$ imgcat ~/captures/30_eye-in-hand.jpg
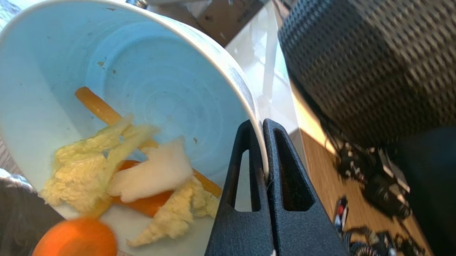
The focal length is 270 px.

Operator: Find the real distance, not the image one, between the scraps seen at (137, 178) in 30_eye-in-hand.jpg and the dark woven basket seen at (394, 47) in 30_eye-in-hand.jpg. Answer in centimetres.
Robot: about 38 centimeters
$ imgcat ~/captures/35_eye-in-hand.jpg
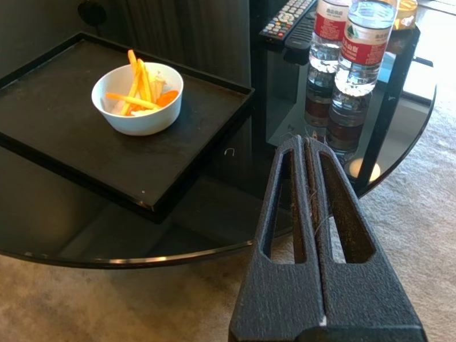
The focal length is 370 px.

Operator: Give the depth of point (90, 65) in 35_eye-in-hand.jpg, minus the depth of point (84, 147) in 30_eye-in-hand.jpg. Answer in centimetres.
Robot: 49 centimeters
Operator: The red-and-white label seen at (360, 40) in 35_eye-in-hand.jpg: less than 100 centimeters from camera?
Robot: yes
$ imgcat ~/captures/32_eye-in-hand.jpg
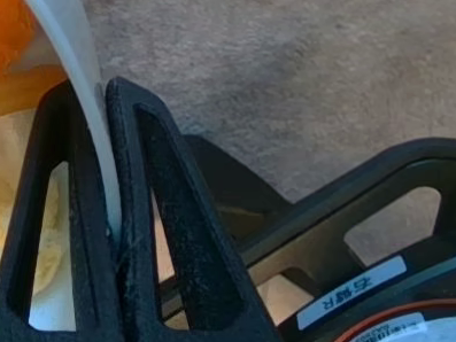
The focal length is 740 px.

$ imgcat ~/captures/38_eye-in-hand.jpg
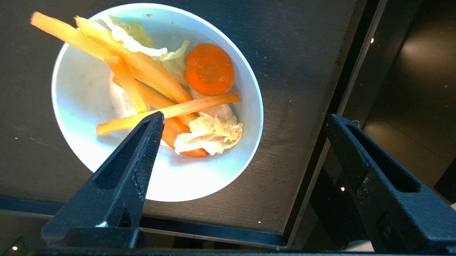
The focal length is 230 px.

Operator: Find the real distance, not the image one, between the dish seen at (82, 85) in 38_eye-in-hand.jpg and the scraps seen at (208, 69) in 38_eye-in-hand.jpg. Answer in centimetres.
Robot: about 8 centimeters
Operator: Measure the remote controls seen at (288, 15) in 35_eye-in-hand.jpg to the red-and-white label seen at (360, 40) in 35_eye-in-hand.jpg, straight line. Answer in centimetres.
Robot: about 26 centimeters
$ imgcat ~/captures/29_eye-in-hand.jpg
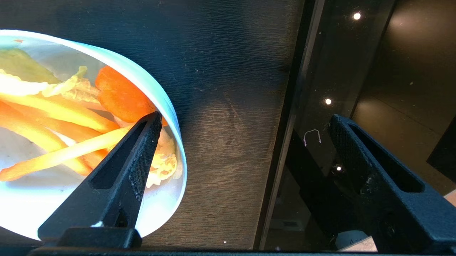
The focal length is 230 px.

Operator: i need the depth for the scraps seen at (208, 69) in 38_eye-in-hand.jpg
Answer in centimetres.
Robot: about 14 centimeters
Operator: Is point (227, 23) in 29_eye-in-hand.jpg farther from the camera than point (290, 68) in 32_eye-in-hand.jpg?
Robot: no
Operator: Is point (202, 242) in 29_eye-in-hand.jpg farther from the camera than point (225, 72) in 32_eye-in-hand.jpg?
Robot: no
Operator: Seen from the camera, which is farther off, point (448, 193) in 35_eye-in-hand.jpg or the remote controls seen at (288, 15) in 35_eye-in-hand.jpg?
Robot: point (448, 193) in 35_eye-in-hand.jpg
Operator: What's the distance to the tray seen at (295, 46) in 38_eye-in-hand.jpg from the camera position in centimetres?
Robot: about 16 centimeters
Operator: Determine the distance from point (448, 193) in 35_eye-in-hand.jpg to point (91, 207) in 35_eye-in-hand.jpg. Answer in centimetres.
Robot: about 92 centimeters
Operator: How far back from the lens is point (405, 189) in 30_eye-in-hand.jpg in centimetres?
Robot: about 48 centimeters
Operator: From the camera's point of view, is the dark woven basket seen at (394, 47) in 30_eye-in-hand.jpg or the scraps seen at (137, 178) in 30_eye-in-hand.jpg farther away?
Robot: the dark woven basket
